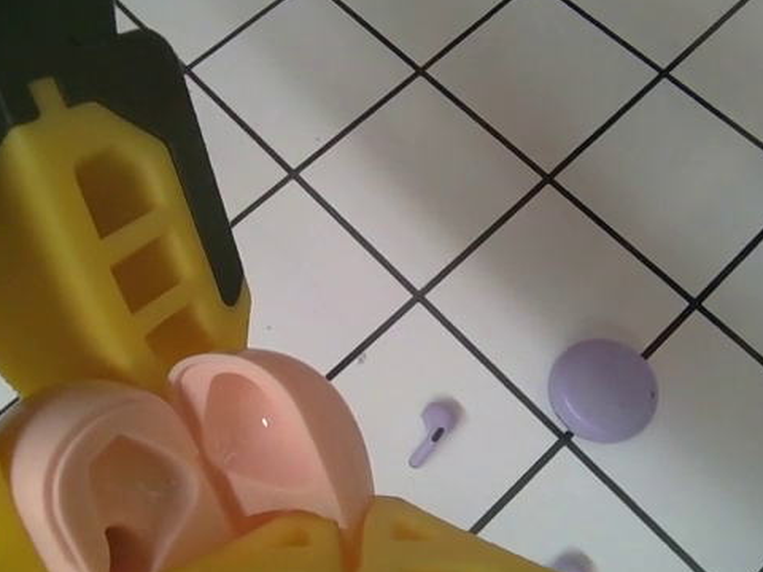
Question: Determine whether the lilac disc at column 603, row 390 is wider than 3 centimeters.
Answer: yes

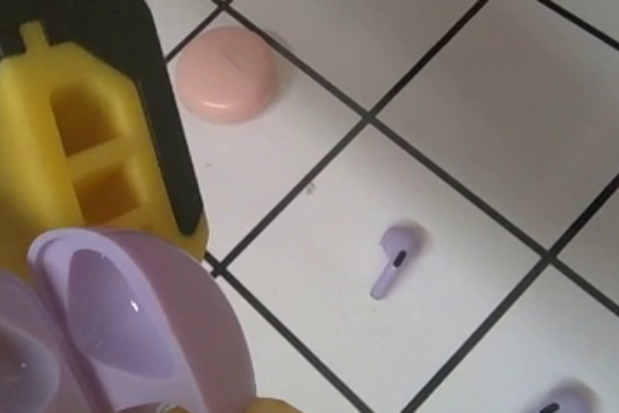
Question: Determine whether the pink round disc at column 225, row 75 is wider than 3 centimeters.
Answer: yes

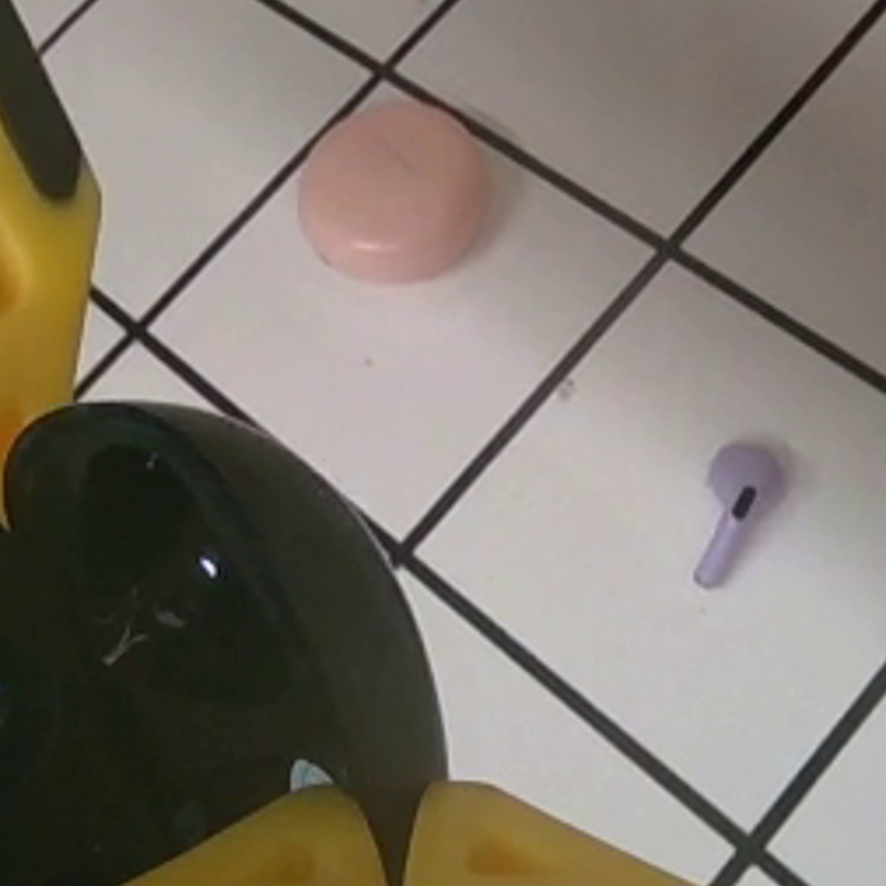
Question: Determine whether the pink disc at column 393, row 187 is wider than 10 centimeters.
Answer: no

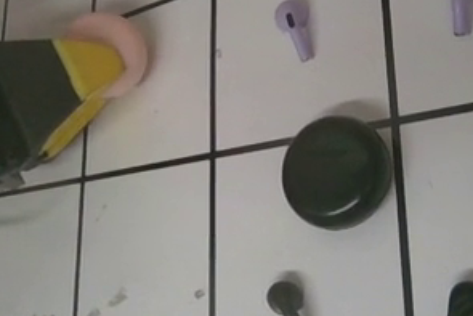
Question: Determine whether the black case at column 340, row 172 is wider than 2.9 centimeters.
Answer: yes

